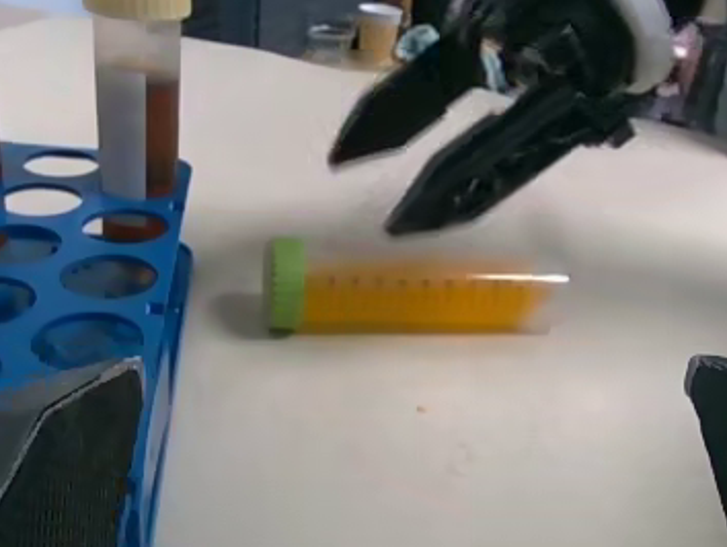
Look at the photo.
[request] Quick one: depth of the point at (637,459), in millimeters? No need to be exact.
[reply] 259 millimetres
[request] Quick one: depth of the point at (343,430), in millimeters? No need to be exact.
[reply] 256 millimetres
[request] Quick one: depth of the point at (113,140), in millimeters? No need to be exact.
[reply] 281 millimetres
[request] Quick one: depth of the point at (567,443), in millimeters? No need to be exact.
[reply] 263 millimetres
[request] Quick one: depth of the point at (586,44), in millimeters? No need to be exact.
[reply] 275 millimetres
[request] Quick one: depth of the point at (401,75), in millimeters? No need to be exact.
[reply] 328 millimetres
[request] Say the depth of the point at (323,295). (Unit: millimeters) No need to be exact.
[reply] 298 millimetres
